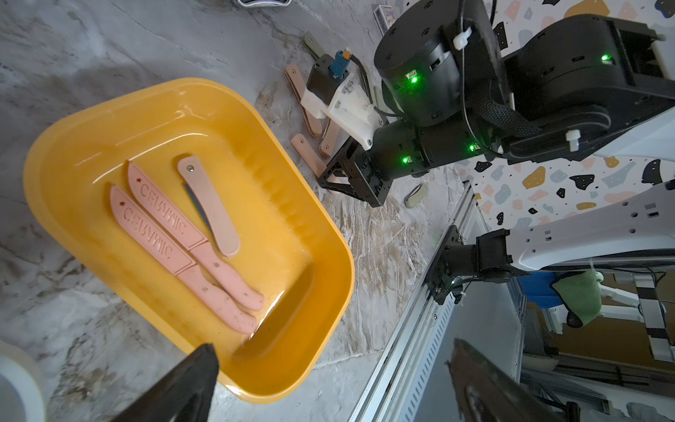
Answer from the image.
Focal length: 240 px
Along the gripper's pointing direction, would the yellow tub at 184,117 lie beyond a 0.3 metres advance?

no

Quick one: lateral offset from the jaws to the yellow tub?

0.137 metres left

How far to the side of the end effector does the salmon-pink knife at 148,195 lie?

0.159 metres left

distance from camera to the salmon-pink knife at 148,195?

0.204 metres

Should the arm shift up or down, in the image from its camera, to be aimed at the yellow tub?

up

